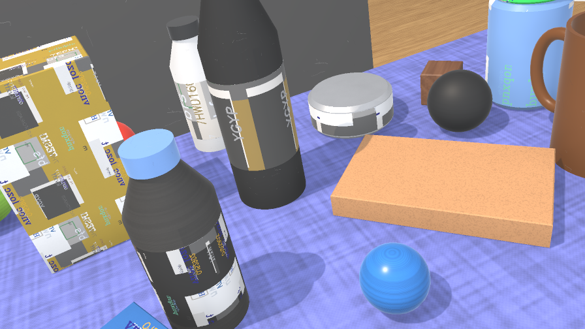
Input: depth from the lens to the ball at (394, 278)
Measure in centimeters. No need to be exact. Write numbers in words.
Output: Twenty-eight centimetres
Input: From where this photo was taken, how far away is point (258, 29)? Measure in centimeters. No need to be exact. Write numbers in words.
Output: Thirty-four centimetres
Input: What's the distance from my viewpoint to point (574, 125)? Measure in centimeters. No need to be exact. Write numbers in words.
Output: Thirty-seven centimetres
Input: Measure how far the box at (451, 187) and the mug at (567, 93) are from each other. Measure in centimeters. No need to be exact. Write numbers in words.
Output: Eleven centimetres
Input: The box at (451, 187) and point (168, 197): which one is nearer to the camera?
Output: Point (168, 197)
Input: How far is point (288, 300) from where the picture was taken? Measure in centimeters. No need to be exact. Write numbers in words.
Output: Thirty-three centimetres
